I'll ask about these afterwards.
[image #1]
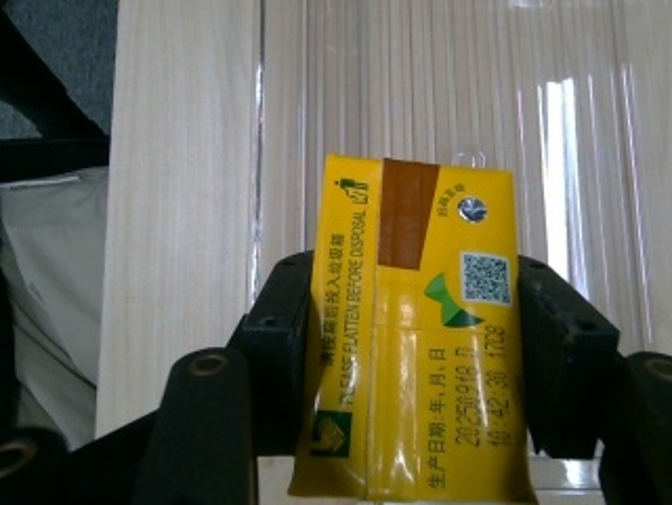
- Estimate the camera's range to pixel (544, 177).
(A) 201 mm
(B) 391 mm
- A
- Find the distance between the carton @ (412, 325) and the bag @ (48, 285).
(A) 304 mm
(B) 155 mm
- A
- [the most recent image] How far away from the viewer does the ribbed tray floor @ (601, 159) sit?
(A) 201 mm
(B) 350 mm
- A
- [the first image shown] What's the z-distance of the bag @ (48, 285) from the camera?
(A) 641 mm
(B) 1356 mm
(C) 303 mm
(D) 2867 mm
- C
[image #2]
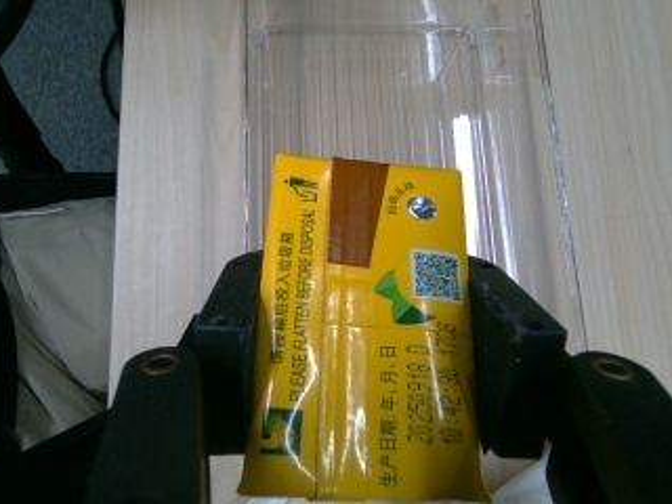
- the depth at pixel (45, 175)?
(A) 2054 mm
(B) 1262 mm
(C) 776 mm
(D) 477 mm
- D
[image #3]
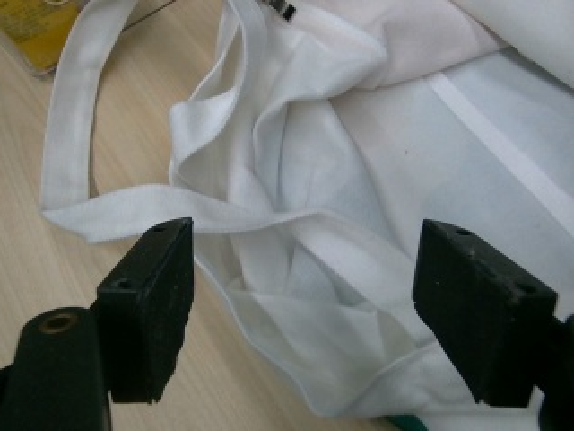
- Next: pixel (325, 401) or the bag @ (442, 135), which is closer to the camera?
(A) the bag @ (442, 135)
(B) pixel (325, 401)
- B
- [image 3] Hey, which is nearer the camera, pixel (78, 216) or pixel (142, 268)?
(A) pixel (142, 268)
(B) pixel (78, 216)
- A
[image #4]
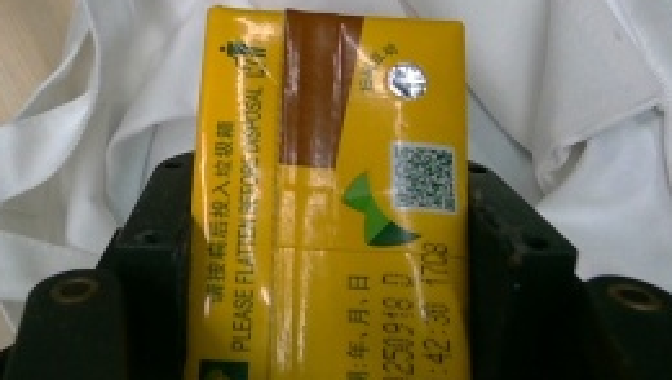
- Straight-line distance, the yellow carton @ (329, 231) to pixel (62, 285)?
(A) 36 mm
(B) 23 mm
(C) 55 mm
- A
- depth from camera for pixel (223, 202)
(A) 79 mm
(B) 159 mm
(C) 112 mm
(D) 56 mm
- A
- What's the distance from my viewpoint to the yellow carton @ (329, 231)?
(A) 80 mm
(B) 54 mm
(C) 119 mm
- A
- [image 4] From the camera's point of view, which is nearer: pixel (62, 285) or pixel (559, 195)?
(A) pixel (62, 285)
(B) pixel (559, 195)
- A
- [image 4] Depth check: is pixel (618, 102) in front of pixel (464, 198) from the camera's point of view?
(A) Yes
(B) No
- B
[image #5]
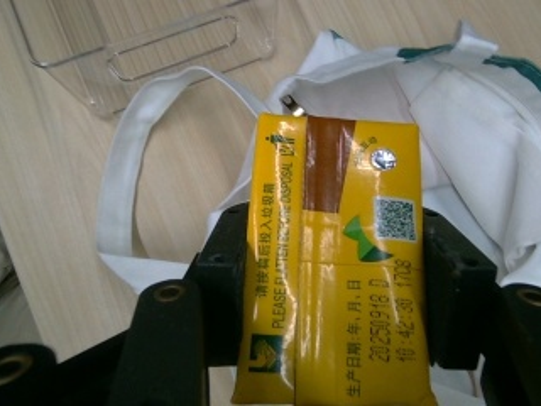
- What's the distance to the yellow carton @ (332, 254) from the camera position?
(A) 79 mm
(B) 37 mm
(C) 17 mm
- A
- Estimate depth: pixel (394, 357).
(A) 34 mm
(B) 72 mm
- B
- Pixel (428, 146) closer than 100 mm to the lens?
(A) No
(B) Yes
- A
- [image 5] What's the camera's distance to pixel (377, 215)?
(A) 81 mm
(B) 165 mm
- A
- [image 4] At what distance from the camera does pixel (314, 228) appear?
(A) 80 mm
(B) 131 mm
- A
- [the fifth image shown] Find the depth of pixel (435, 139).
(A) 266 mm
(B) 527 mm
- A
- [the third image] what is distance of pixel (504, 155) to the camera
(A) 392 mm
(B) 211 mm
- B
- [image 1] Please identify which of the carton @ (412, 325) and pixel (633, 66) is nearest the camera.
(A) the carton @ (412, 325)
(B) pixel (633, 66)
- A
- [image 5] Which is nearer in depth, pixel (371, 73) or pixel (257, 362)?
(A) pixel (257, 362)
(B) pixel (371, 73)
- A
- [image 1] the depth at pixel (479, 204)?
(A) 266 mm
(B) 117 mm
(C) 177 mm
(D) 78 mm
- D
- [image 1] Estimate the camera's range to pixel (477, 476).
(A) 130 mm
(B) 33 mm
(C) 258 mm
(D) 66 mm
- D
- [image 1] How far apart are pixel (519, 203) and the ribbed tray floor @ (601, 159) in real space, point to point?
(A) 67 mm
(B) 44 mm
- B
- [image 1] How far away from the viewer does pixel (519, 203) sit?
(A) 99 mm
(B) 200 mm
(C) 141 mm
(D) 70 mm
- B
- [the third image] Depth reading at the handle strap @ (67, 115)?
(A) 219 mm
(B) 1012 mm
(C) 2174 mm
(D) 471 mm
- A
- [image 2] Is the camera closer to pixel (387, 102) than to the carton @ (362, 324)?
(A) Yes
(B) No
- B
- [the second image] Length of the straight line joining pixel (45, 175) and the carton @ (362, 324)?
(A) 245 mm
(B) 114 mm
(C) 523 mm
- C
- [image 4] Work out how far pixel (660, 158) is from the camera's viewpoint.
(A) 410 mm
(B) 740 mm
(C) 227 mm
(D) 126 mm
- C
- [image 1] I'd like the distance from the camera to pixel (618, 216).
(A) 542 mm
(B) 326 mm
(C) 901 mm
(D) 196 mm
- D
